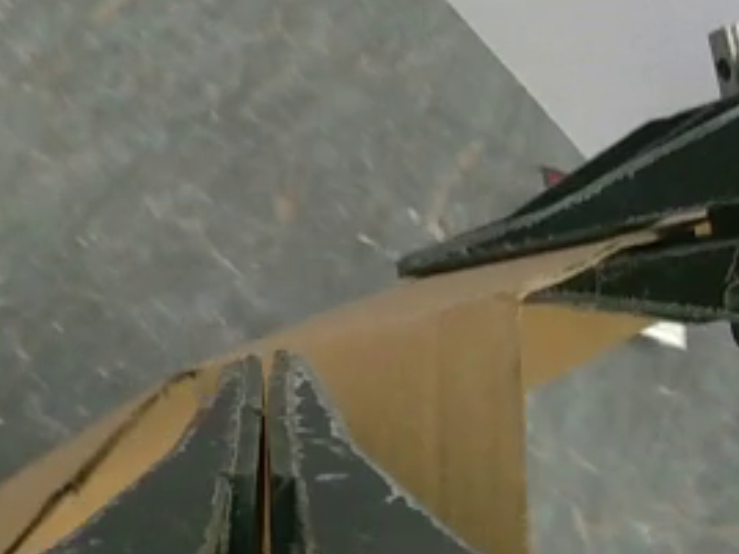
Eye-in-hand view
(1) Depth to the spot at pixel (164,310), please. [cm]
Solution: Approx. 58.8 cm.
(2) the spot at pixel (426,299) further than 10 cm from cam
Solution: Yes.
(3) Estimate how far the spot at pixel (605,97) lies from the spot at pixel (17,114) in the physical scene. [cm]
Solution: Approx. 45.7 cm.
